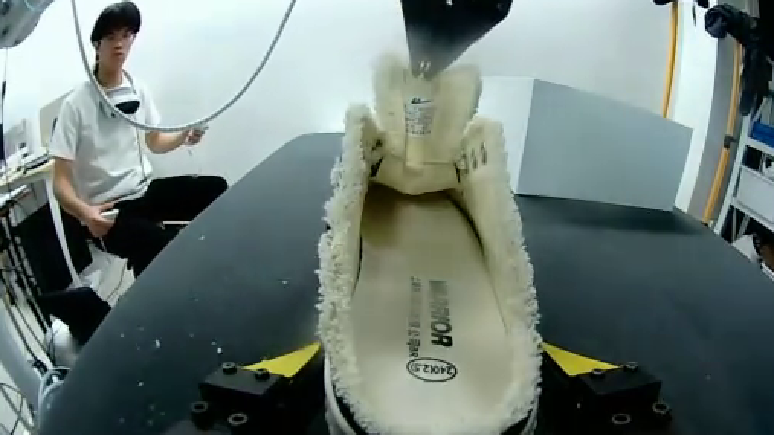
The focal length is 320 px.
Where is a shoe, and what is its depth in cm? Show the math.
Pixel: (397, 370)
Edge pixels: (321, 280), (532, 280)
Apparent size = 532 - 321 = 211 px
True size ≈ 7.1 cm
Distance = focal length · true size / apparent size = 320 · 7.1 / 211 = 10.8 cm
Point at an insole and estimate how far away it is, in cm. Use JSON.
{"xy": [428, 330], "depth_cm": 12.1}
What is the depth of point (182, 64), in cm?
103.8
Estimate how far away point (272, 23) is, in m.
1.064
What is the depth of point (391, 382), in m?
0.097
